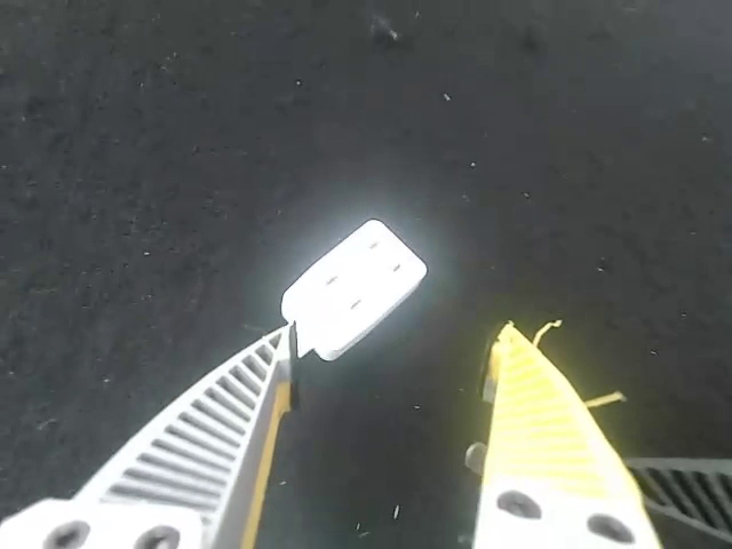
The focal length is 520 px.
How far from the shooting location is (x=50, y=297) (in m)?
0.18

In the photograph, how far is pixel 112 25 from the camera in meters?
0.25

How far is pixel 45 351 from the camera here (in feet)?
0.58

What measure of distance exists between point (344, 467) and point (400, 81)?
0.19 meters

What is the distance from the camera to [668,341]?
22.1 centimetres

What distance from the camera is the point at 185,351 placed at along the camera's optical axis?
7.23 inches

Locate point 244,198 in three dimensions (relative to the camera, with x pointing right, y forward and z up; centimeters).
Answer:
(-4.5, 21.7, 2.9)

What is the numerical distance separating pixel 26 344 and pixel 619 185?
0.26m

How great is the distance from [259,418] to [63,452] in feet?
0.34

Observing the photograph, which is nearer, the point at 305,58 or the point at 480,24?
the point at 305,58

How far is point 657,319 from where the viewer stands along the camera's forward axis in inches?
8.84

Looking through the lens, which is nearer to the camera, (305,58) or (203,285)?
(203,285)

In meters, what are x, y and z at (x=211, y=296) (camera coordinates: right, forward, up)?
(-0.053, 0.194, -0.011)

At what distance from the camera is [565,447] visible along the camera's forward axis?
0.08 meters

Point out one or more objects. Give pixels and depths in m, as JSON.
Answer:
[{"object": "white outlet block", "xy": [353, 286], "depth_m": 0.182}]

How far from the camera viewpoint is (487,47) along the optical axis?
0.946 feet

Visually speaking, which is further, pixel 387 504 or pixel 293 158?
pixel 293 158

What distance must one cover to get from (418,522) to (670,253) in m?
0.17
